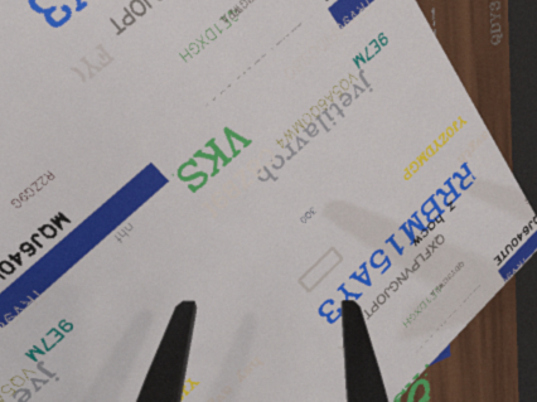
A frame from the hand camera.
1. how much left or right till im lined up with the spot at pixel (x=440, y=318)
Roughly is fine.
3 inches to the right.
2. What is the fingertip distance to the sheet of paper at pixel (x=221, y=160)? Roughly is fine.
Approximately 2 inches.
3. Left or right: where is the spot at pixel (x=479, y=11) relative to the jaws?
Right.
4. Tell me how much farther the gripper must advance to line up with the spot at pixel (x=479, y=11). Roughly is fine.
Approximately 5 inches.
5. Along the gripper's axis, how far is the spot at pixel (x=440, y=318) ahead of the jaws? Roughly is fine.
Approximately 2 inches.
